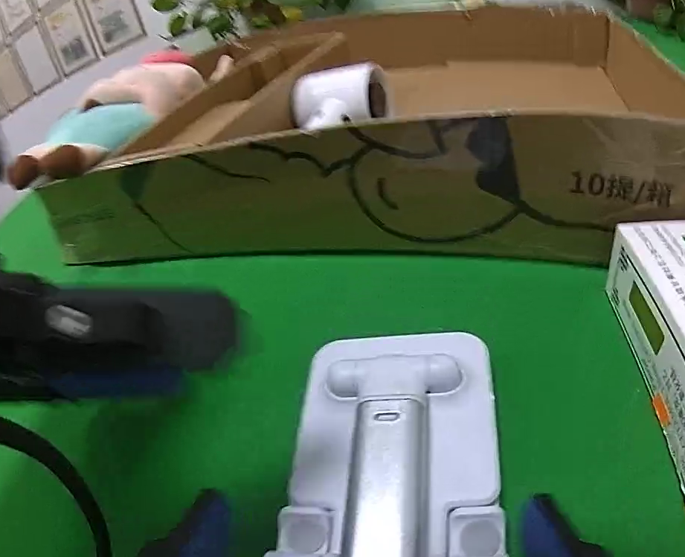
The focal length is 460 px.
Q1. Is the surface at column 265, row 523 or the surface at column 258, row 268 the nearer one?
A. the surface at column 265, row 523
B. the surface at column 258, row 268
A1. A

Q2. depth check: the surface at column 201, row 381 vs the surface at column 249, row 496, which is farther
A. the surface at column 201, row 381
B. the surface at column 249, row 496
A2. A

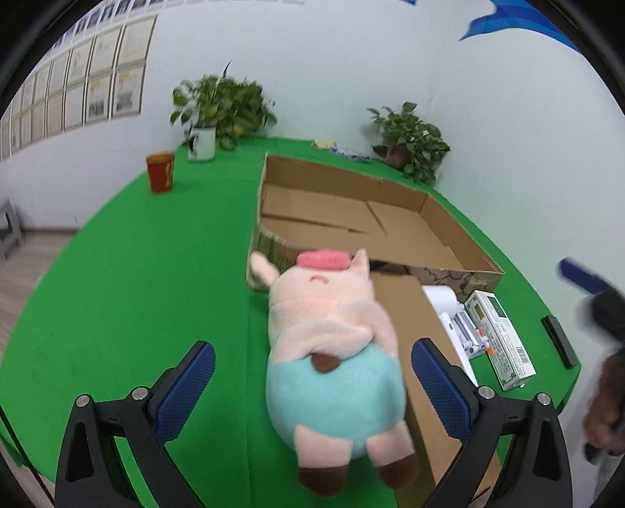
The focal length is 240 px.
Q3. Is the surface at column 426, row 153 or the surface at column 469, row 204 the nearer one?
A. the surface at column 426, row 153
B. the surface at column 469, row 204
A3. B

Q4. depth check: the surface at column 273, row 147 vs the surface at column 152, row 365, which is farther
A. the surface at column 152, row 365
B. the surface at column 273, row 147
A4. B

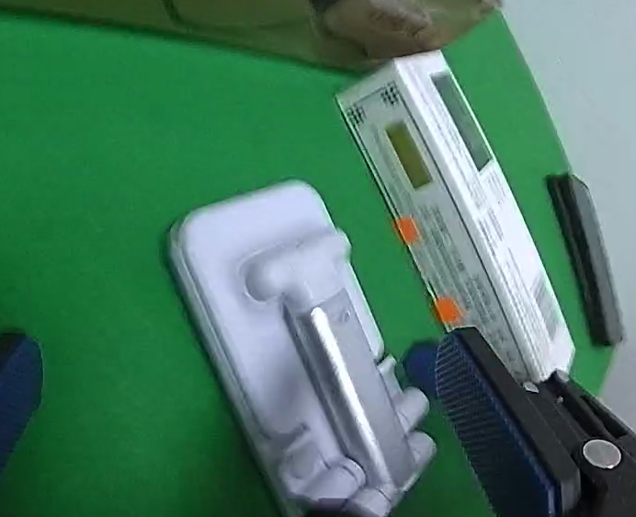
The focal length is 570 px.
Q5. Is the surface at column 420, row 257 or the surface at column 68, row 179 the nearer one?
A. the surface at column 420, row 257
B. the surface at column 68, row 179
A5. B

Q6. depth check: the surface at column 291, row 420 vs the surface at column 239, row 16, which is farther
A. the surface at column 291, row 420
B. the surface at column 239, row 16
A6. B

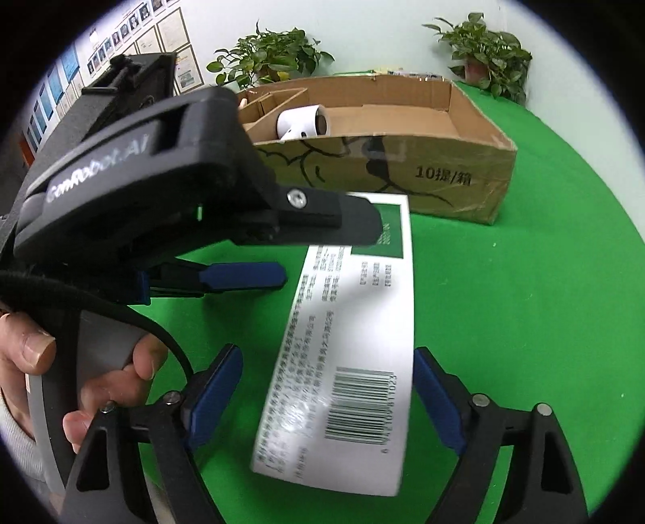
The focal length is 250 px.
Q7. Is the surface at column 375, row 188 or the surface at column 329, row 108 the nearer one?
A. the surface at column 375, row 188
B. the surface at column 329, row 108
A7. A

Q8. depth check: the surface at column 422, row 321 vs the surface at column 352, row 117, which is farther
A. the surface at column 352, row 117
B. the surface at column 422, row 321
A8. A

